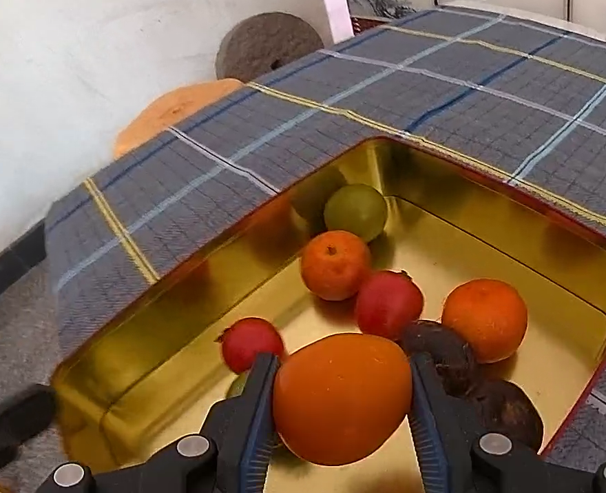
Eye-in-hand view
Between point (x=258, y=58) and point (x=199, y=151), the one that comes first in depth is point (x=199, y=151).
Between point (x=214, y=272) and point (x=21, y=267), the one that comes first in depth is point (x=214, y=272).
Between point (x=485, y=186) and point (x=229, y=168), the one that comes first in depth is point (x=485, y=186).
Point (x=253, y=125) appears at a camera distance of 16.1 inches.
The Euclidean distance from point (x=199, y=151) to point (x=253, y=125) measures 2.3 inches.
